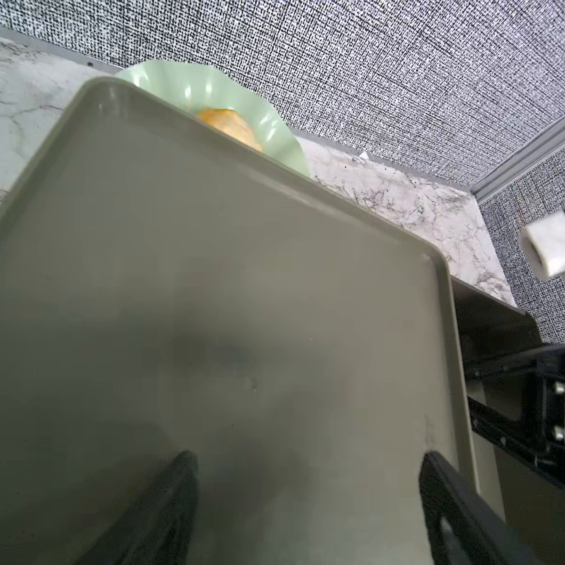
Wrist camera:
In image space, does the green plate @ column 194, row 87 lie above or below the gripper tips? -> Above.
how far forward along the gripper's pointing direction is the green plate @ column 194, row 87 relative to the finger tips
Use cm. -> Roughly 36.0 centimeters.
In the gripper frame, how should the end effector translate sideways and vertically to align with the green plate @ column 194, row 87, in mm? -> 122 millimeters to the left and 116 millimeters up.
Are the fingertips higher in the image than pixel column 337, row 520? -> Yes.
